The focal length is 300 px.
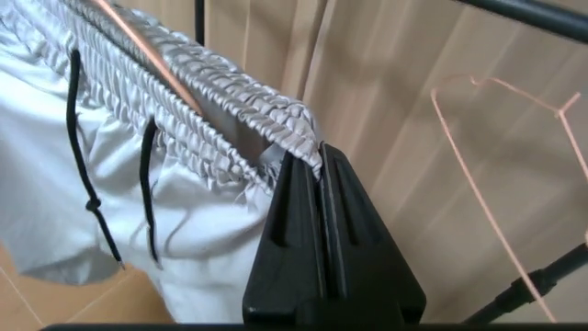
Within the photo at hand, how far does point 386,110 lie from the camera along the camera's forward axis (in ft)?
2.38

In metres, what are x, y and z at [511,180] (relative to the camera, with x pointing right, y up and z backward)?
(0.508, -0.034, -0.688)

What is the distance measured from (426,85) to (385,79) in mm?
88

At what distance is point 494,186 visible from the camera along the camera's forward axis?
2.356 feet

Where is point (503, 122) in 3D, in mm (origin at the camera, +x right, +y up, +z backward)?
(439, 90, -615)

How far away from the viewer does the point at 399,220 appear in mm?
958

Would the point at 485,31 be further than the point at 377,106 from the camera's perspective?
No

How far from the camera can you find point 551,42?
49.4 cm

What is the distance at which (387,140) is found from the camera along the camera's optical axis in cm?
77.9

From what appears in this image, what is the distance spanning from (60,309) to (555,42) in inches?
57.17

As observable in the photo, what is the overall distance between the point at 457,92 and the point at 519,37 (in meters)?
0.14

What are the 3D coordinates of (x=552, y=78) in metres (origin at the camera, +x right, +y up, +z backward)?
(0.462, 0.155, -0.525)

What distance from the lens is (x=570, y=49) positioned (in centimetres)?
48.8

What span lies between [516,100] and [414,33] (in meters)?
0.24

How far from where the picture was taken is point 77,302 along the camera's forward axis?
989 millimetres

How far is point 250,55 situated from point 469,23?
526 millimetres

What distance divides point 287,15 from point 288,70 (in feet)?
0.46

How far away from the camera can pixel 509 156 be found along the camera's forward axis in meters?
0.66

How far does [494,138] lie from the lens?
647 millimetres

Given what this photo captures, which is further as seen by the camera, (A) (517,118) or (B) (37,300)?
(B) (37,300)
